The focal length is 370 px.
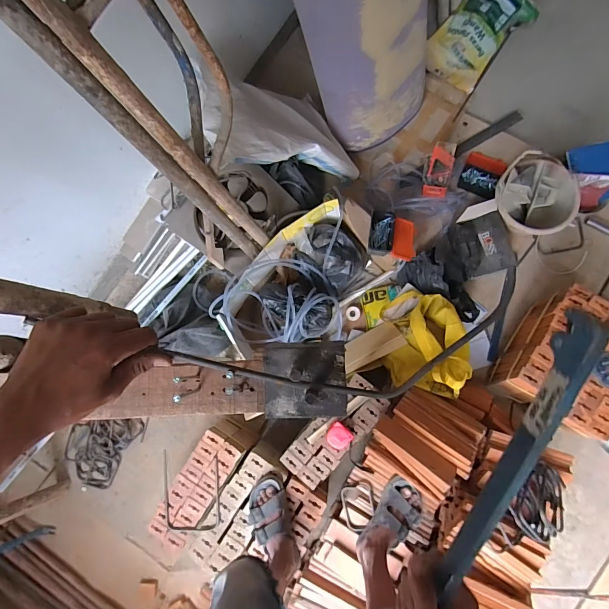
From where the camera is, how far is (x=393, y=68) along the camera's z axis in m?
1.17

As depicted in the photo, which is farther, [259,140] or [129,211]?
[129,211]

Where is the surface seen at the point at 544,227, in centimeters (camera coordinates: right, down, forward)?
(83.6, -26.8, 128.5)

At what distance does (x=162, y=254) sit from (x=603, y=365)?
1.50 m

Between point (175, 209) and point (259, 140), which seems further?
point (175, 209)

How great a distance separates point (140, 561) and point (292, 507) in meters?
0.68

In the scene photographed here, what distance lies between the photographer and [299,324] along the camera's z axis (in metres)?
1.17

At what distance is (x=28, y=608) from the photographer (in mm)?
1265

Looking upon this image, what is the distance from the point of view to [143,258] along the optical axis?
135.9cm

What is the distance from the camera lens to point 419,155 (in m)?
1.42

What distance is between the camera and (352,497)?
1.10 meters

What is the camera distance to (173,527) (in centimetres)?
109.3

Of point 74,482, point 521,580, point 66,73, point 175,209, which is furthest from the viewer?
point 74,482

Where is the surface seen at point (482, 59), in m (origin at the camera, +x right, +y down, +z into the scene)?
(0.675, -0.925, 1.395)

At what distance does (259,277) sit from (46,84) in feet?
2.43

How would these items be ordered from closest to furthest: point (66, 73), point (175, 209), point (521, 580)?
point (66, 73) < point (521, 580) < point (175, 209)

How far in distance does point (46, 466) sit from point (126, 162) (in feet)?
3.81

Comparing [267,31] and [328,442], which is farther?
[267,31]

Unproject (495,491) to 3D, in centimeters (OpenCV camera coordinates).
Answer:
(15.6, 15.3, 30.2)

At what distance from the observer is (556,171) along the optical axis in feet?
3.90

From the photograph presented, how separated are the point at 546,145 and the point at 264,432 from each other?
1.54 m

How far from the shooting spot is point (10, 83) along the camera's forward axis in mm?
803

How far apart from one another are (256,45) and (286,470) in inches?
57.22
